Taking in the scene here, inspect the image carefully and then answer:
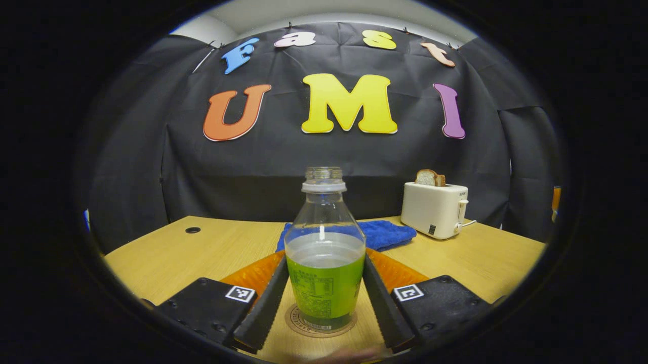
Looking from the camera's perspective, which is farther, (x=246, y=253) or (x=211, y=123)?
(x=211, y=123)

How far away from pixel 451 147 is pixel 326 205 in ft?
2.416

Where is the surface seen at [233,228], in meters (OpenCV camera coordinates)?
(-0.268, 0.149, 0.415)

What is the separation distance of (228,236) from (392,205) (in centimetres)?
54.7

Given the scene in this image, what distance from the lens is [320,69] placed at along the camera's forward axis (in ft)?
1.581

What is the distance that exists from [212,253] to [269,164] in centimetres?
34.2

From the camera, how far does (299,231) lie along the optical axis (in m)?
0.107

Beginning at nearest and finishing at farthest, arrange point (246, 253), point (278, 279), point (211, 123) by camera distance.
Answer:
1. point (278, 279)
2. point (246, 253)
3. point (211, 123)

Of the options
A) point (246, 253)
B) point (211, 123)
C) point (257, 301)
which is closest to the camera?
point (257, 301)

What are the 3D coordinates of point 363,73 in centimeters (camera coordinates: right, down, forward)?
(16.3, -51.6, 49.9)

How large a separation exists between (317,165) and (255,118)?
29.5 centimetres

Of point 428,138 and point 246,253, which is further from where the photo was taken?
point 428,138

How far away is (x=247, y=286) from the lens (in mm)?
77

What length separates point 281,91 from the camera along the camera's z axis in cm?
48.7

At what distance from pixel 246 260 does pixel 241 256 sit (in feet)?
0.071

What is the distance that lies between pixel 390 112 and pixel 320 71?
1.071 ft

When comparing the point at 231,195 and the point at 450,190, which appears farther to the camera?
the point at 231,195

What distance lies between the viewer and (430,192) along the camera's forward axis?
13.62 inches

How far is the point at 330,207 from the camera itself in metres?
0.109

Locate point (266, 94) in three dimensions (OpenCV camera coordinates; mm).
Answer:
(-211, -378, 486)

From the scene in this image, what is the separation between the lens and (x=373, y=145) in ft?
1.712

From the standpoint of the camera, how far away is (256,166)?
0.490 meters

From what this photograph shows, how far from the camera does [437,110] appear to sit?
20.43 inches
